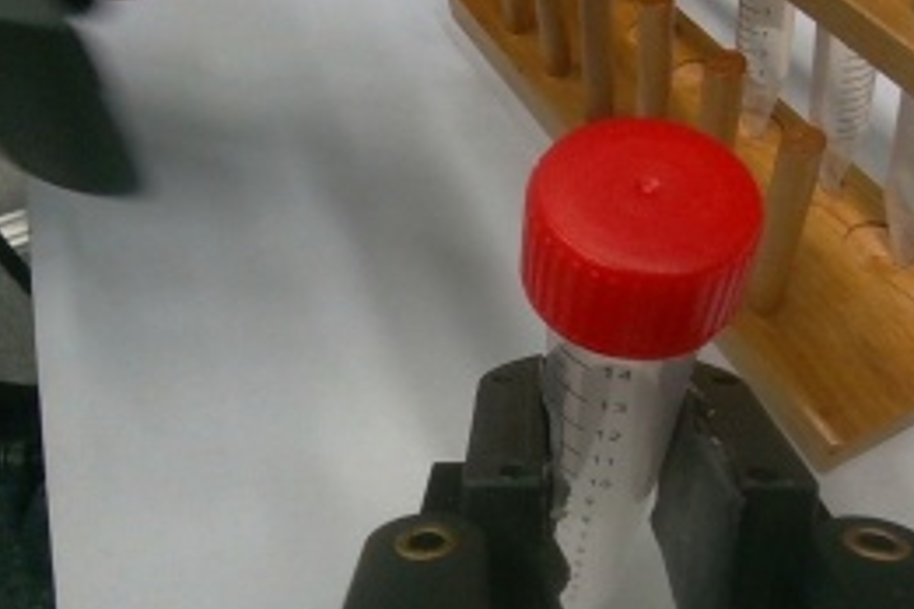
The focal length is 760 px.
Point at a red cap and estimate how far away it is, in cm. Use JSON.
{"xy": [642, 218], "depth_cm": 5.3}
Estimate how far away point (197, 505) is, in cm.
20.6
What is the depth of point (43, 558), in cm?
27.0
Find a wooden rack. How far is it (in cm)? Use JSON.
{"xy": [863, 341], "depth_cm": 19.9}
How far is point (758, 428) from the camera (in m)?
0.086
